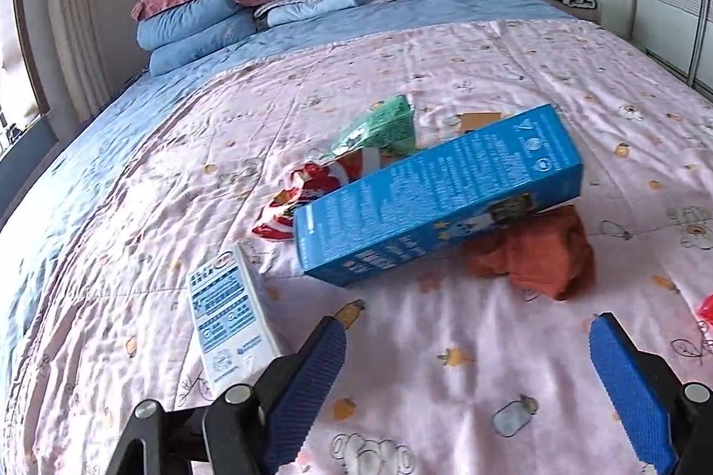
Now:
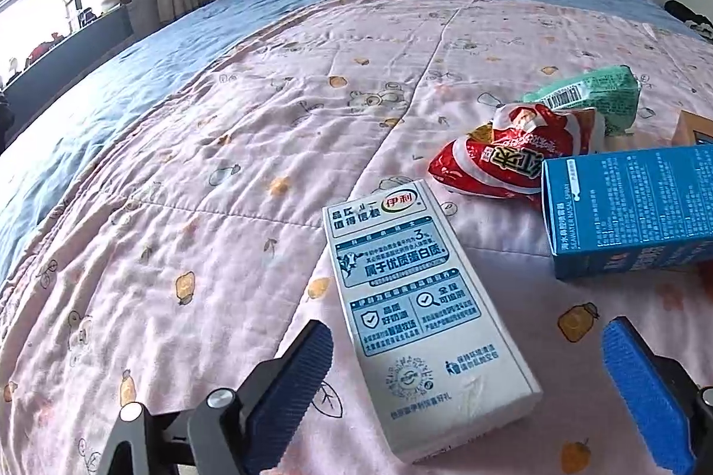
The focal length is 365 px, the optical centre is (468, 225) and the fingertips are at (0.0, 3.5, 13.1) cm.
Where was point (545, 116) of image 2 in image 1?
[310, 172]
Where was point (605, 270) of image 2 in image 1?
[362, 273]
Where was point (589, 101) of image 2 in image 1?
[368, 138]
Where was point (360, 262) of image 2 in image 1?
[203, 302]
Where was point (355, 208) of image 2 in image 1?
[201, 271]
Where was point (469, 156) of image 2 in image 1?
[271, 216]
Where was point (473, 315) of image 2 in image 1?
[252, 320]
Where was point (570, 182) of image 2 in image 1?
[307, 221]
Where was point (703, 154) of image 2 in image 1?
[398, 169]
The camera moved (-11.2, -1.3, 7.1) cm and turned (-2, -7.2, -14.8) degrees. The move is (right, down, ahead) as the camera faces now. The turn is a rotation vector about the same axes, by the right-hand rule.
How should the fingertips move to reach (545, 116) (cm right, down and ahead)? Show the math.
Same point in image 1: (310, 172)
Lens distortion: too large to triangulate
Estimated depth ≈ 19.0 cm
Right of the camera ≈ 4.2 cm
Down from the camera ≈ -5.9 cm
Offset = (right, down, depth) - fingertips = (4.2, -5.9, 19.0) - (0.0, 3.5, 13.1) = (4.2, -9.4, 5.9) cm
Between the fingers? no
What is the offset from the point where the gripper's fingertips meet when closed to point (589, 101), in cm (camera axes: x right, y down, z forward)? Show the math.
Same point in image 1: (368, 138)
Lens distortion: too large to triangulate
Estimated depth ≈ 24.1 cm
Right of the camera ≈ 8.7 cm
Down from the camera ≈ -8.9 cm
Offset = (right, down, depth) - fingertips = (8.7, -8.9, 24.1) - (0.0, 3.5, 13.1) = (8.7, -12.4, 11.0) cm
Between the fingers? no
